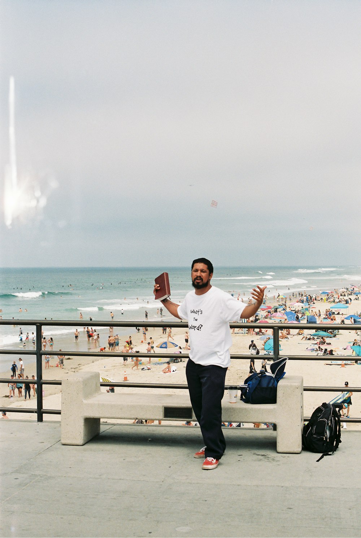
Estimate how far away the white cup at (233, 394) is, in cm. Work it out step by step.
Opposite edges: (233, 387), (233, 403)
Actual size ≈ 14.7 cm
Size in the image = 403 − 387 = 16 px
Focal length ≈ 540 px
Distance from the camera = focal length × actual size / size in the image = 540 × 14.7 / 16 = 496.1 cm
